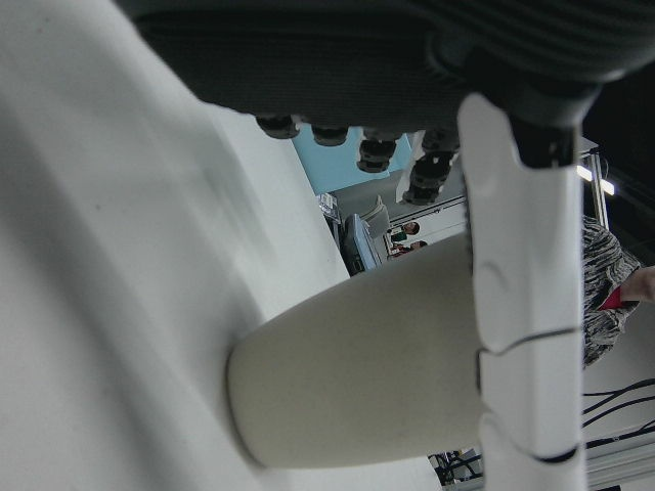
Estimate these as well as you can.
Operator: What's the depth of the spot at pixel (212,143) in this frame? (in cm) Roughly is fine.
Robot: Around 26cm
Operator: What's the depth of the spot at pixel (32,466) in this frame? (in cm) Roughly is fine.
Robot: Around 9cm
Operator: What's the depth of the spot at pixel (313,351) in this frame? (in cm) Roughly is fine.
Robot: Around 16cm
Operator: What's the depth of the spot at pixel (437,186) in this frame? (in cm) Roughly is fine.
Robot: Around 18cm
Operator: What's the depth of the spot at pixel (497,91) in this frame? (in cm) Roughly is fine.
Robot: Around 7cm
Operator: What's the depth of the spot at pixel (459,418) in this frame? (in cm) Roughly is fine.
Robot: Around 15cm
